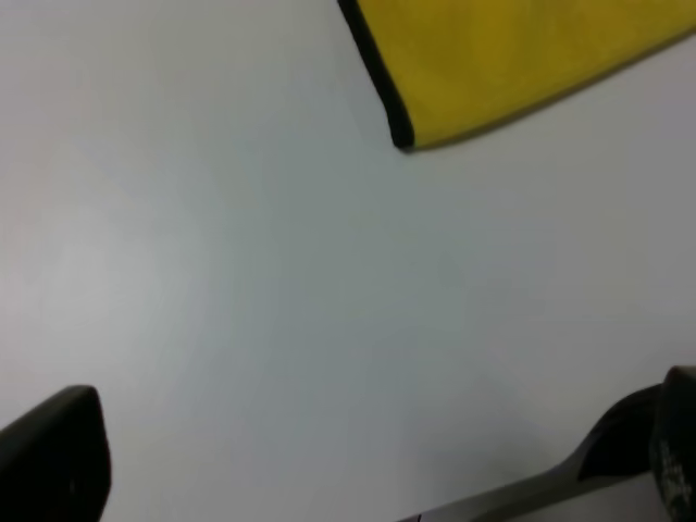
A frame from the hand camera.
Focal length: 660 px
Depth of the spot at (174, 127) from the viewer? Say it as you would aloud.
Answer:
thirteen inches
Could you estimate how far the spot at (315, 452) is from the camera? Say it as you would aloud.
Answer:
twelve inches
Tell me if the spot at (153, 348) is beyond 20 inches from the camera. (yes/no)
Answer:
no
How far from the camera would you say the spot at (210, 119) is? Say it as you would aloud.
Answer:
thirteen inches
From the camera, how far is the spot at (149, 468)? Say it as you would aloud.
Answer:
twelve inches
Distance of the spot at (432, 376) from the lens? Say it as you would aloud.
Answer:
twelve inches
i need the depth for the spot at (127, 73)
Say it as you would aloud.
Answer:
thirteen inches
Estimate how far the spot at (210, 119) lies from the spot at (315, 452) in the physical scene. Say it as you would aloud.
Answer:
seven inches
